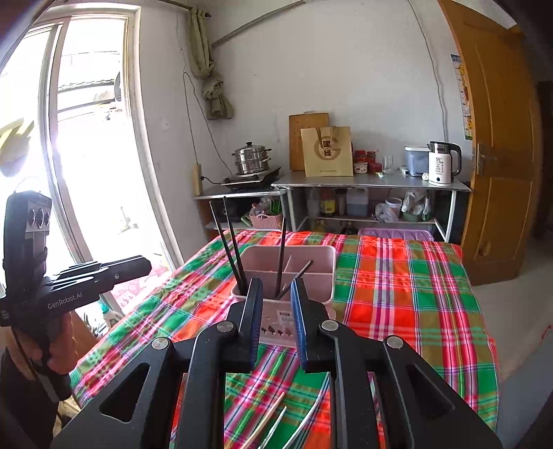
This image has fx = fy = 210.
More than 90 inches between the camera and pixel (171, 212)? no
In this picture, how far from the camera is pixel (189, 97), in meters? 1.303 meters
